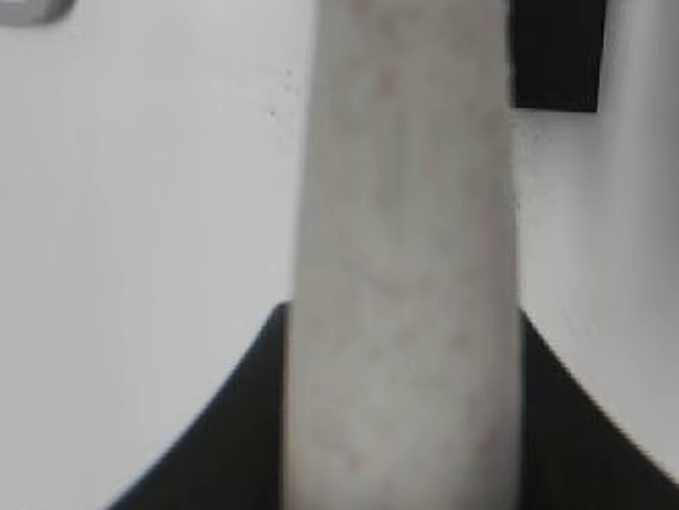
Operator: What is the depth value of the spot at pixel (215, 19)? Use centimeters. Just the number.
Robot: 30.1
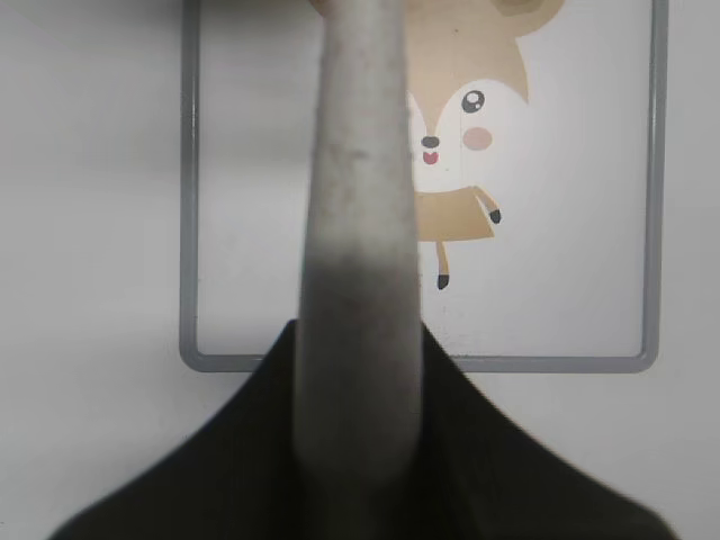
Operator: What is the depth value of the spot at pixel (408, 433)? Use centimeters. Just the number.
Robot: 8.0
